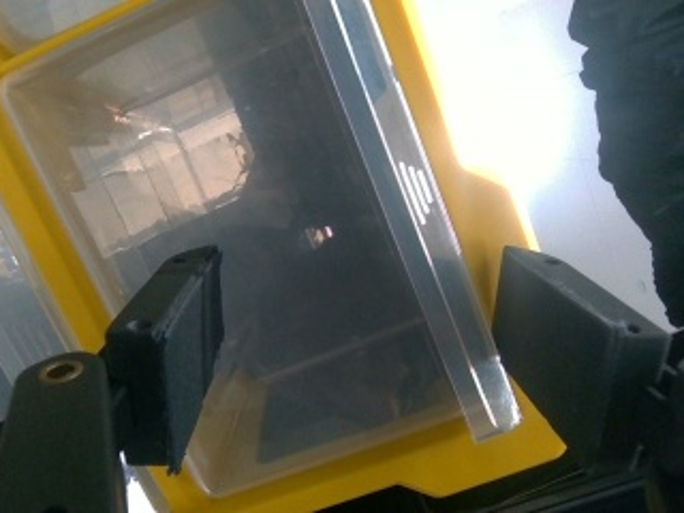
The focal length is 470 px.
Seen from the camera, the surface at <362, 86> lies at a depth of 8.9 centimetres.
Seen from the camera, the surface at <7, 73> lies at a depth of 10.1 centimetres.
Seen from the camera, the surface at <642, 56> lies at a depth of 130.0 centimetres.
